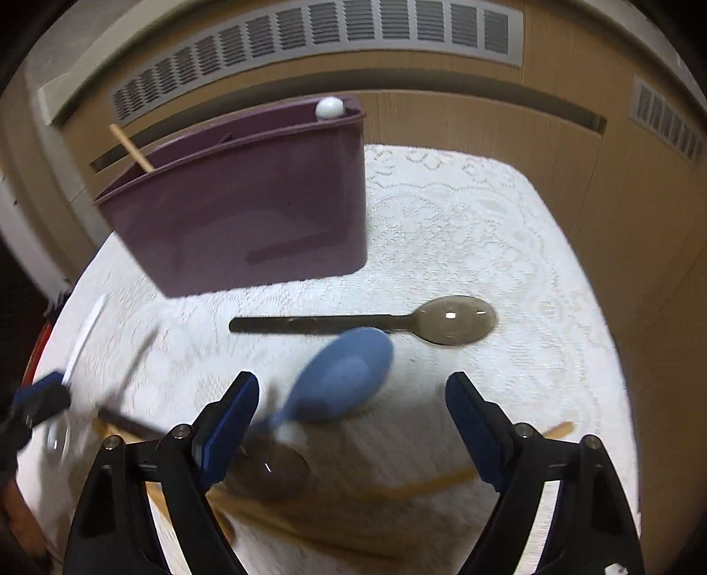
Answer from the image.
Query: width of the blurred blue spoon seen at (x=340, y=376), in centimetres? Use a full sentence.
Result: The blurred blue spoon seen at (x=340, y=376) has a width of 3.6 centimetres.
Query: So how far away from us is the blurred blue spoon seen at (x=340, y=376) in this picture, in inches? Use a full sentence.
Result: The camera sees the blurred blue spoon seen at (x=340, y=376) at a depth of 5.2 inches.
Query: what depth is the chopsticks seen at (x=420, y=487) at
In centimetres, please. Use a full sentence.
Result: From where the picture was taken, the chopsticks seen at (x=420, y=487) is about 10.5 centimetres away.
